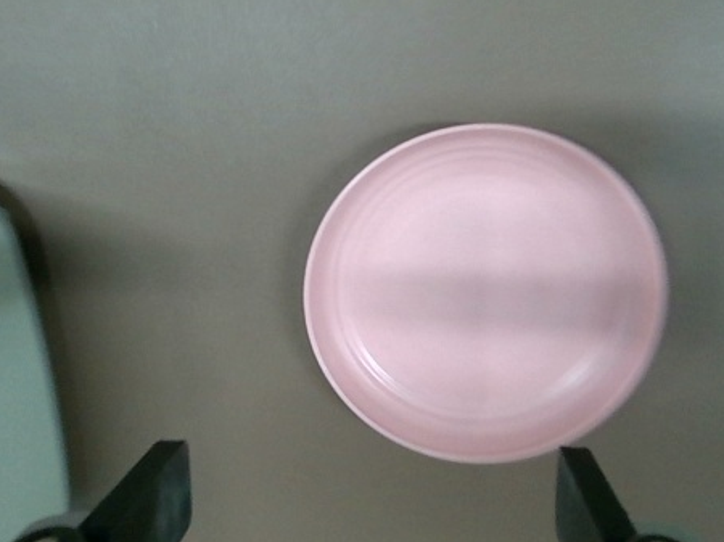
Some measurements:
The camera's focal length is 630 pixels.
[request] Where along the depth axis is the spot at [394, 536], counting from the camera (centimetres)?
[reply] 41.9 centimetres
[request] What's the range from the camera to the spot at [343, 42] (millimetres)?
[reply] 328 millimetres
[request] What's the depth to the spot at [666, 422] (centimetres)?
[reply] 37.5 centimetres
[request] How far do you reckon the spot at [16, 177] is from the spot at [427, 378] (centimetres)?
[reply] 26.4 centimetres
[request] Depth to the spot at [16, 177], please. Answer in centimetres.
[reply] 36.9 centimetres
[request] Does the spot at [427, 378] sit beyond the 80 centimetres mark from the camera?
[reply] no
